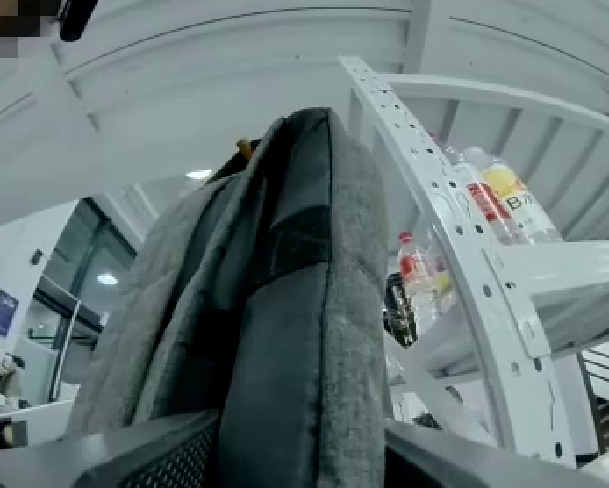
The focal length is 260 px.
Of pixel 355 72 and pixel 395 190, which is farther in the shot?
pixel 395 190

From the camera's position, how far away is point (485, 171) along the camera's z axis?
0.307m

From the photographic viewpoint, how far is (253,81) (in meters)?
1.321

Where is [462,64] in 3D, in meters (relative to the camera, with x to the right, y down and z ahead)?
(0.922, -1.067, 1.314)

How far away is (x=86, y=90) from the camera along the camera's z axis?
1155 millimetres

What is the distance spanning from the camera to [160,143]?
1.307 m

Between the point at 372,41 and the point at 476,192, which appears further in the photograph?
the point at 372,41

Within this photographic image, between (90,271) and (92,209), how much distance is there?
105.7 centimetres

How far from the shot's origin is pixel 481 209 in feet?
0.790

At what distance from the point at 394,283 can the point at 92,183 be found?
178.4cm

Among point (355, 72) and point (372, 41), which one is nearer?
point (355, 72)

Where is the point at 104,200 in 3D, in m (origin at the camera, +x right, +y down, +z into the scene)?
(-3.353, -0.814, 3.826)

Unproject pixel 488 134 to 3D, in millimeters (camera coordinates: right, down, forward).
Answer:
(437, -269, 556)

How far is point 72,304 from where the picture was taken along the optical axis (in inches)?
118.66

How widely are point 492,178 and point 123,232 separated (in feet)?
17.931

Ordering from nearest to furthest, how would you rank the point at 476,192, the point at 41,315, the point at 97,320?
the point at 476,192 < the point at 41,315 < the point at 97,320

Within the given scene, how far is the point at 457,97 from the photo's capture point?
465 mm

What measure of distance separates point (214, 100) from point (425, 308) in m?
1.480

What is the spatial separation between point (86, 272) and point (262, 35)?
4241 millimetres

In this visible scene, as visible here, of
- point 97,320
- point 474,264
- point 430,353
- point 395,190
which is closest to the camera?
point 474,264

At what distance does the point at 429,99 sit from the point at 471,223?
40.4 centimetres

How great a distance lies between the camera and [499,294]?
17.3 centimetres

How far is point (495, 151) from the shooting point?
59.2cm
